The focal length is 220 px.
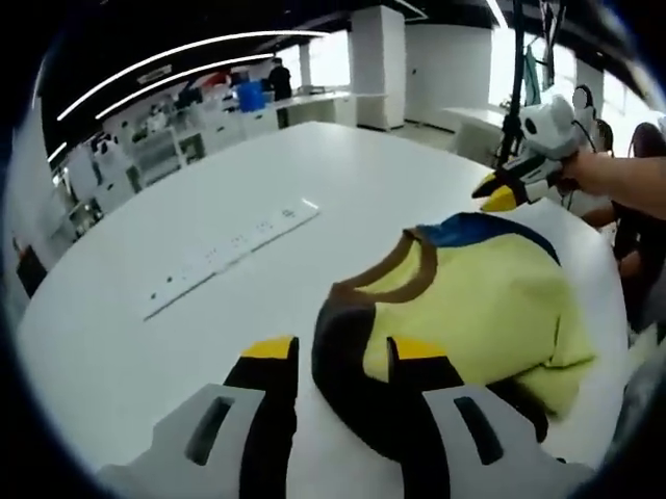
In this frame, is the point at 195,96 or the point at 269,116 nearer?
the point at 269,116

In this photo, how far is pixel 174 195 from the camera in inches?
16.27

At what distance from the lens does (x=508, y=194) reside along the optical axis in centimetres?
20.5

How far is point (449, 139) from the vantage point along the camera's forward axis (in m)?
3.399

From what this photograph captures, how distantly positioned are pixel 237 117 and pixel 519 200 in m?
2.181

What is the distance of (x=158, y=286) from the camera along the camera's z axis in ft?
0.705

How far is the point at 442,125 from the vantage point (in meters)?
3.758

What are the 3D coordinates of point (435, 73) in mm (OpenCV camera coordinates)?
(1870, -3447, 3137)

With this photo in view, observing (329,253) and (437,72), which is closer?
(329,253)

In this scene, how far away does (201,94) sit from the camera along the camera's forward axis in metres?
3.668

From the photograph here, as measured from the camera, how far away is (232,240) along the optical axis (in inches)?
10.90

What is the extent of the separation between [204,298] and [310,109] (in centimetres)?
304.0

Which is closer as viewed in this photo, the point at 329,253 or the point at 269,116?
the point at 329,253

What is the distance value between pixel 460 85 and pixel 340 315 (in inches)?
188.72

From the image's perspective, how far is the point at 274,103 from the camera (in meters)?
2.358

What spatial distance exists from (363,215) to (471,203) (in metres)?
0.196

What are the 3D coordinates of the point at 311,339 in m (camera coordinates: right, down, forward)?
(-0.026, 0.081, 0.176)

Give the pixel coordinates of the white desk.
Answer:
(156, 343)
